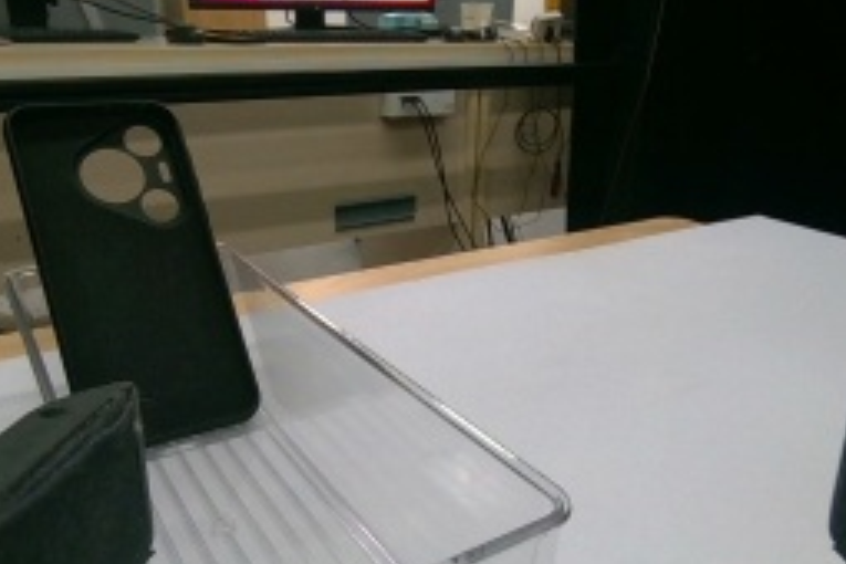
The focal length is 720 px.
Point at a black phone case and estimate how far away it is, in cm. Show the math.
Pixel: (131, 273)
Opposite edges: (83, 103), (178, 438)
Size in the image = sqrt((178 - 83)**2 + (438 - 103)**2) = 348 px
Physical size ~ 16.8 cm
Distance = focal length * physical size / size in the image = 720 * 16.8 / 348 = 34.8 cm
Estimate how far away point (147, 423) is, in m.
0.32
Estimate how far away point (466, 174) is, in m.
1.74
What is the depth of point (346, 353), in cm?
25.3
